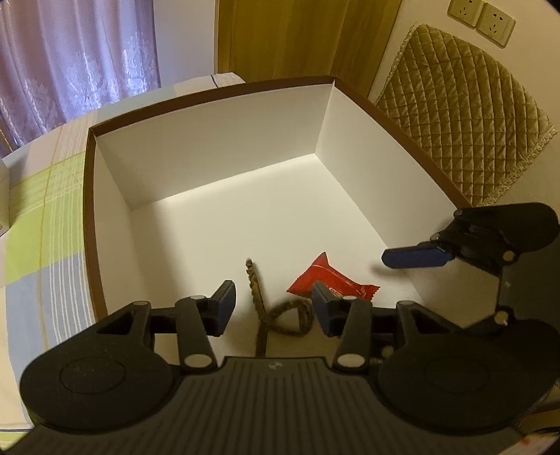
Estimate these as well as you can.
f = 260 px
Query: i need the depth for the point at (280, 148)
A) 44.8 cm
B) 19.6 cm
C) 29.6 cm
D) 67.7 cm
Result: C) 29.6 cm
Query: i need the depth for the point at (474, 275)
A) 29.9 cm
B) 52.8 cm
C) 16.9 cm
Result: C) 16.9 cm
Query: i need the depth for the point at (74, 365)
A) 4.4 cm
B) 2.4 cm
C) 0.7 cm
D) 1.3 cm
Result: A) 4.4 cm
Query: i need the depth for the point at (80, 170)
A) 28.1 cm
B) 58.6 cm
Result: A) 28.1 cm
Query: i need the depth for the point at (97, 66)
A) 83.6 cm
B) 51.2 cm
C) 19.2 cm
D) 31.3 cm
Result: A) 83.6 cm
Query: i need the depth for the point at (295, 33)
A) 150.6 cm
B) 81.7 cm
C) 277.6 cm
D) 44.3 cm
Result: D) 44.3 cm
